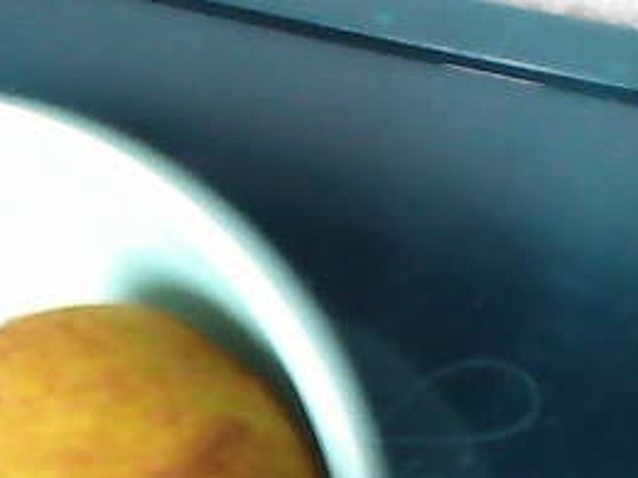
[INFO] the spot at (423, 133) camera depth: 0.18m.
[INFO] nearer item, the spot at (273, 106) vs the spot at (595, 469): The spot at (595, 469).
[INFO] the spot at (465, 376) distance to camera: 0.17m.
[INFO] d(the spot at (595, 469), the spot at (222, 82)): 0.09m.
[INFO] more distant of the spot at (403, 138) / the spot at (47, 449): The spot at (403, 138).
